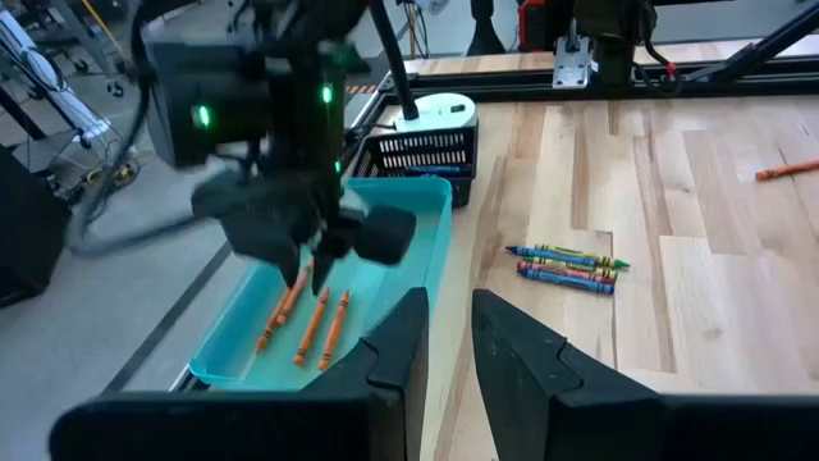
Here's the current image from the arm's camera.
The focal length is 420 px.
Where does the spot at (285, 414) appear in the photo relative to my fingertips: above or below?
In the photo, the spot at (285, 414) is below the fingertips.
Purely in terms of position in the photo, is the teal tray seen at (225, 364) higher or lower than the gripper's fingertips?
The teal tray seen at (225, 364) is lower in the photo.
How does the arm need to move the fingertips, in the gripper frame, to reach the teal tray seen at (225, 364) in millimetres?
187 mm left, 191 mm down and 225 mm forward to reach the teal tray seen at (225, 364).
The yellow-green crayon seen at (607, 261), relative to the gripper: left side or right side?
Right, as far as I can tell.
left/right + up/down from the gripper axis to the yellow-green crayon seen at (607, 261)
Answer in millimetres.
Aligning the claw with the yellow-green crayon seen at (607, 261) in gripper coordinates takes 180 mm right and 109 mm down.
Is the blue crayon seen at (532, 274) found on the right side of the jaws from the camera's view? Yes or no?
Yes.
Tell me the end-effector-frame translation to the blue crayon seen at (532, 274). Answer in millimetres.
In the end effector's frame, the offset from the fingertips to the blue crayon seen at (532, 274) is 108 mm right, 123 mm down and 279 mm forward.
